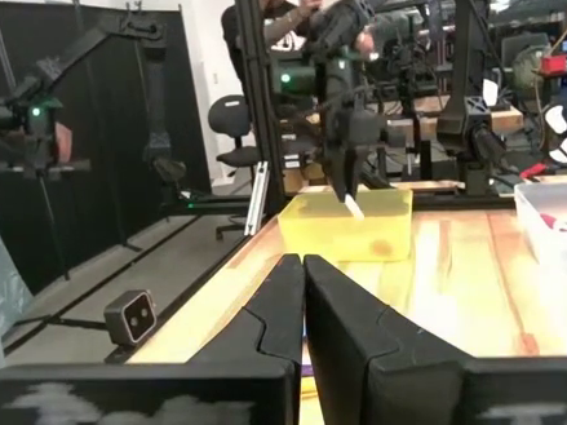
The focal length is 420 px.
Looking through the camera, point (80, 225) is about eight feet away.
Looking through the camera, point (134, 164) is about ten feet away.
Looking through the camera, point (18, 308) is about seven feet away.
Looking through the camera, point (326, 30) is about two feet away.
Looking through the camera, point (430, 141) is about five feet away.
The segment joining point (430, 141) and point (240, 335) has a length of five feet.
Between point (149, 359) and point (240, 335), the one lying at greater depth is point (149, 359).
